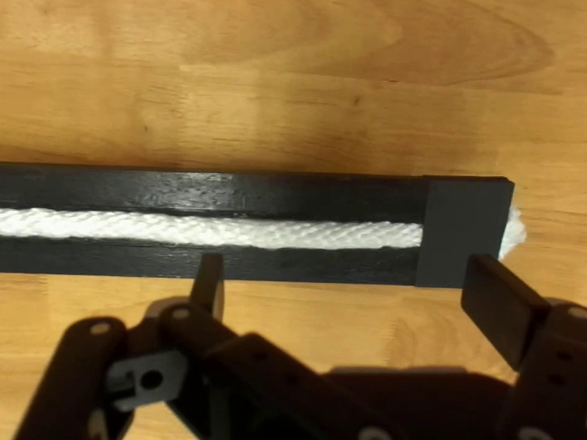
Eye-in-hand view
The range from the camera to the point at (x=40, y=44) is 28.2 cm.
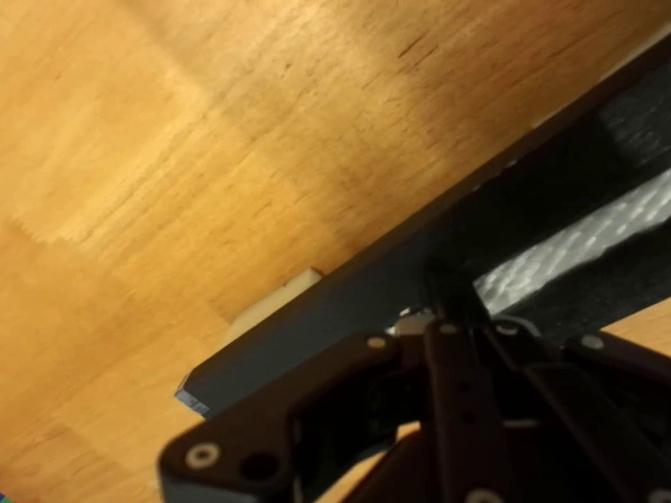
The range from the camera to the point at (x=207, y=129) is 22.3 cm.
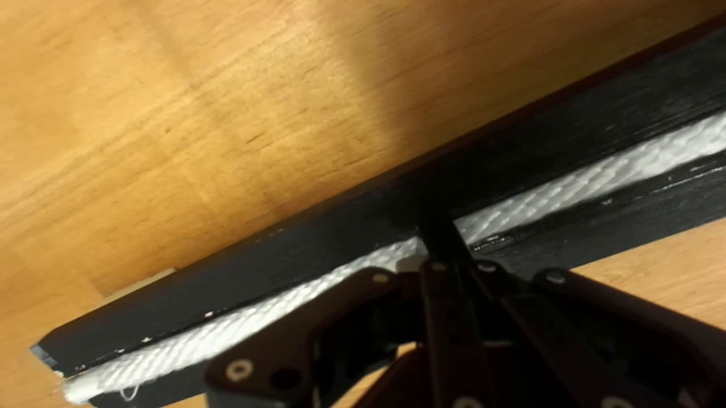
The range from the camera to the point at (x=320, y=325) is 9.9 cm.
